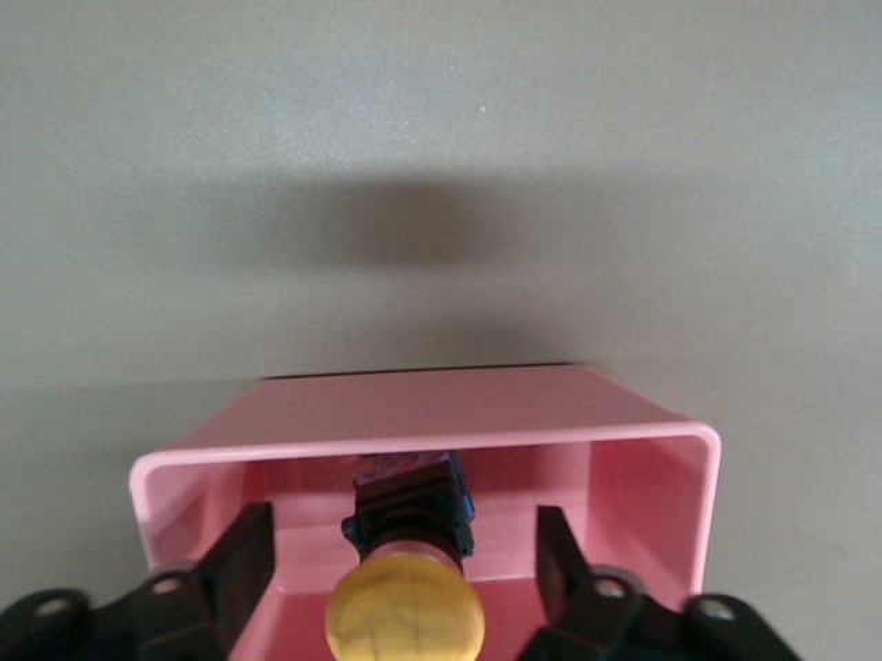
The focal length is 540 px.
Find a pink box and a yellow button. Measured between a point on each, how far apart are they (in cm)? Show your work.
Pink box: at (543, 434), depth ≈ 13.1 cm
Yellow button: at (405, 606), depth ≈ 12.3 cm
Offset in the image plane ≈ 5.1 cm
Depth offset = 13.1 - 12.3 = 0.8 cm
Total distance = √(offset in the image plane² + depth offset²) = √(5.1² + 0.8²) = 5.2 cm
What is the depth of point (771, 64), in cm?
18.1
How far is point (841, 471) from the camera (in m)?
0.225
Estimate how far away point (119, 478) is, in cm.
20.0
